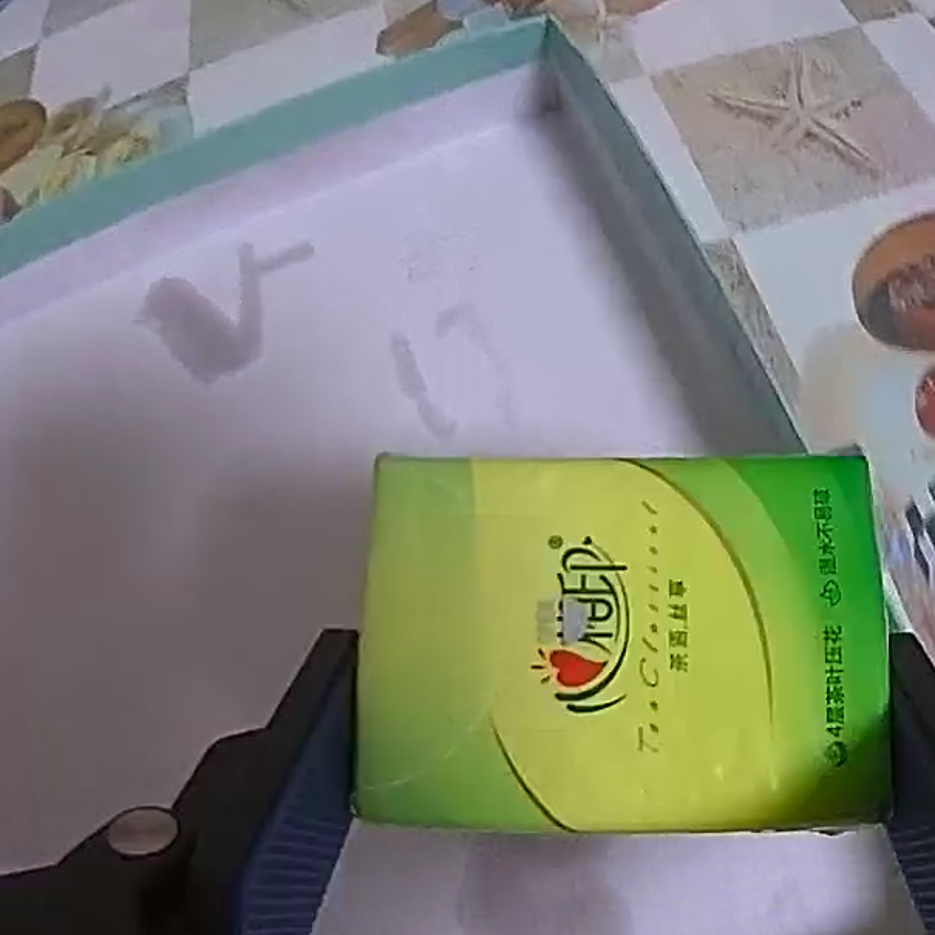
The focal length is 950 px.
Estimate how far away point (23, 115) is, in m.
0.28
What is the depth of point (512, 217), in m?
0.23
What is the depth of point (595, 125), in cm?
22.0
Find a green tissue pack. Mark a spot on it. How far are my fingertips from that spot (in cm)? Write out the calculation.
Where the fingertips would meet: at (615, 653), depth ≈ 12.9 cm
Green tissue pack: at (586, 642), depth ≈ 10.4 cm
Ahead = object depth - fingertip depth = 10.4 - 12.9 = -2.5 cm
Right of the fingertips ≈ -0.3 cm
Down from the fingertips ≈ -0.8 cm
Distance = √(ahead² + right² + down²) = √((-2.5)² + (-0.3)² + (-0.8)²) = 2.6 cm
